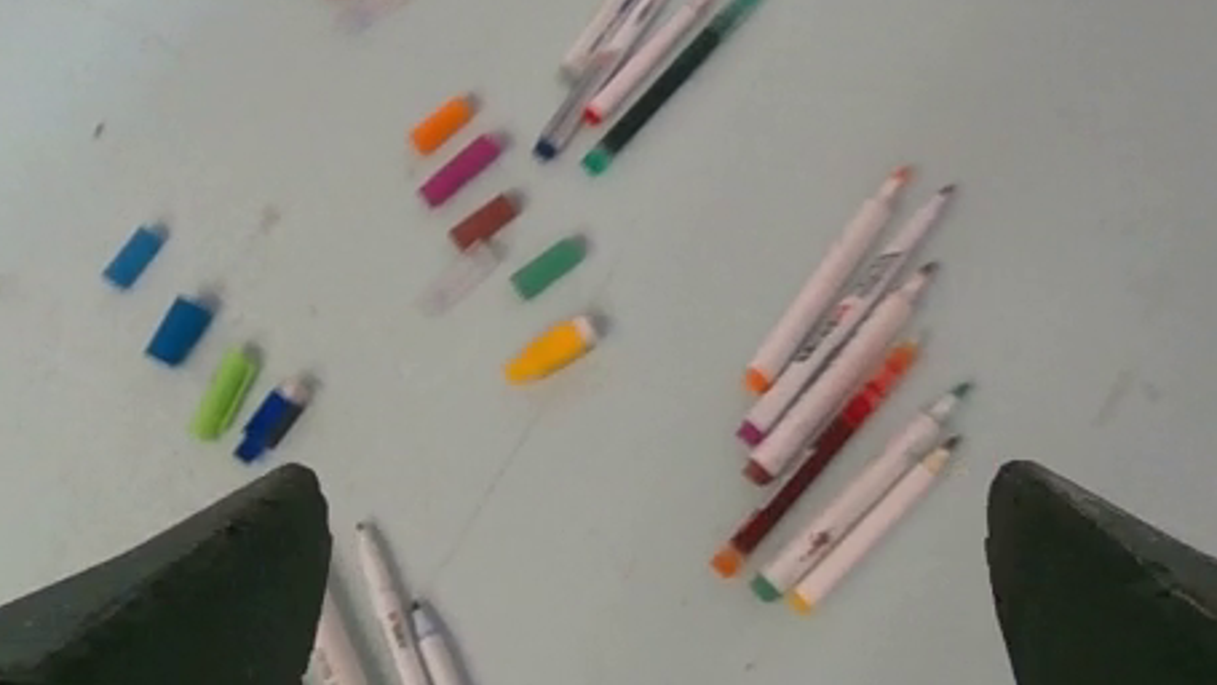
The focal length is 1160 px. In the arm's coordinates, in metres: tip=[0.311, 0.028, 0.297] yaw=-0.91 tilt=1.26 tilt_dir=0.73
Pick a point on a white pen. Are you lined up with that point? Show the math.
White pen: at (819, 536)
Spot straight below the gripper: (828, 682)
Error right in the picture ≈ 0.000 m
Error up in the picture ≈ 0.051 m
Picture right, in the arm's axes = (cos(yaw), sin(yaw)) = (cos(-0.91), sin(-0.91)) = (0.614, -0.790)
Picture up, in the arm's axes = (-sin(yaw), cos(yaw)) = (0.790, 0.614)
Move = error right * picture right + error up * picture up = 0.000 * (0.614, -0.790) + 0.051 * (0.790, 0.614) = (0.040, 0.031) m
New position = tip + move = (0.311, 0.028) + (0.040, 0.031) = (0.351, 0.059) m
Distance to move = sqrt(0.040^2 + 0.031^2) = 0.051 m
Lined up (within 0.02 m)? 0.051 >= 0.02, so no
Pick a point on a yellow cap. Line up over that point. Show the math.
Yellow cap: at (568, 341)
Spot straight below the gripper: (828, 682)
Error right in the picture ≈ -0.097 m
Error up in the picture ≈ 0.135 m
Picture right, in the arm's axes = (cos(yaw), sin(yaw)) = (cos(-0.91), sin(-0.91)) = (0.614, -0.790)
Picture up, in the arm's axes = (-sin(yaw), cos(yaw)) = (0.790, 0.614)
Move = error right * picture right + error up * picture up = -0.097 * (0.614, -0.790) + 0.135 * (0.790, 0.614) = (0.047, 0.160) m
New position = tip + move = (0.311, 0.028) + (0.047, 0.160) = (0.358, 0.188) m
Distance to move = sqrt(0.047^2 + 0.160^2) = 0.167 m
Lined up before the move (within 0.02 m)? 0.167 >= 0.02, so no
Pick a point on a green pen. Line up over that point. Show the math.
Green pen: at (739, 6)
Spot straight below the gripper: (828, 682)
Error right in the picture ≈ -0.023 m
Error up in the picture ≈ 0.293 m
Picture right, in the arm's axes = (cos(yaw), sin(yaw)) = (cos(-0.91), sin(-0.91)) = (0.614, -0.790)
Picture up, in the arm's axes = (-sin(yaw), cos(yaw)) = (0.790, 0.614)
Move = error right * picture right + error up * picture up = -0.023 * (0.614, -0.790) + 0.293 * (0.790, 0.614) = (0.217, 0.198) m
New position = tip + move = (0.311, 0.028) + (0.217, 0.198) = (0.528, 0.226) m
Distance to move = sqrt(0.217^2 + 0.198^2) = 0.294 m
Lined up before the move (within 0.02 m)? 0.294 >= 0.02, so no
